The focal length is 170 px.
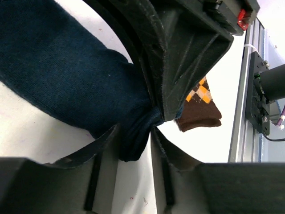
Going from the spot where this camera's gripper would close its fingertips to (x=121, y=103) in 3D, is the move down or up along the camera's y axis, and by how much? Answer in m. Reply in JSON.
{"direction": "up", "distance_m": 0.022}

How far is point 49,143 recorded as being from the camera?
12.4cm

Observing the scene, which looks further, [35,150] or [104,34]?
[104,34]

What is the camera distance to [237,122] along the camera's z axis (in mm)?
288

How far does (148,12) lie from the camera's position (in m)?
0.067

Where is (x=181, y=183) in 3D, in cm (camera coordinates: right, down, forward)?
(1.1, 2.0, 4.7)

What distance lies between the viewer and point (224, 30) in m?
0.104

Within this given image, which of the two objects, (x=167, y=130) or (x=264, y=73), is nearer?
(x=167, y=130)

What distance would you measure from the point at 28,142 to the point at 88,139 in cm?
4.2

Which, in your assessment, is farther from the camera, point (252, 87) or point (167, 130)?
point (252, 87)

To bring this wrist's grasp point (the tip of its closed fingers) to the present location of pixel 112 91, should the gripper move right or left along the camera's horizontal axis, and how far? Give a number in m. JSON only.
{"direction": "left", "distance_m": 0.020}

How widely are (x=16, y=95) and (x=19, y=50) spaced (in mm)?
31

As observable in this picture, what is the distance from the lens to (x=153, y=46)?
9.2 cm

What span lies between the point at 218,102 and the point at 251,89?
112mm

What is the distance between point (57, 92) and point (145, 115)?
0.075 metres

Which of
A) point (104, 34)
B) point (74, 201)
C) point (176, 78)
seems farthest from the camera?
point (104, 34)

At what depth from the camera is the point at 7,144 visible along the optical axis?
0.361 feet

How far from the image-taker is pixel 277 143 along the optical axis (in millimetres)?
353

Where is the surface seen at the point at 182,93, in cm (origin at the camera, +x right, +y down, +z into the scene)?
(3.2, -1.1, 13.6)

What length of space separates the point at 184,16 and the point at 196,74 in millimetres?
54

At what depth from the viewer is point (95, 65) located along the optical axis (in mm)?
154

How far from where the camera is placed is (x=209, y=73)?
0.908ft

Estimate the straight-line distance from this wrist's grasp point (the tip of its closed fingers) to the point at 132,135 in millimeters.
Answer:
7

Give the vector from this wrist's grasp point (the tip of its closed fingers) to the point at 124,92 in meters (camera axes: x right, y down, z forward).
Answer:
(-0.010, -0.032, 0.013)

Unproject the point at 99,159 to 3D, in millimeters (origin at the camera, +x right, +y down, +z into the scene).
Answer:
(-20, 24, 82)

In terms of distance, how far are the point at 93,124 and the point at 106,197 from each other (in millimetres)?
59

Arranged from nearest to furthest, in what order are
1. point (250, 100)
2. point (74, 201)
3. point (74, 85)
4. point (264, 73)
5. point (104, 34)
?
point (74, 201) < point (74, 85) < point (104, 34) < point (250, 100) < point (264, 73)
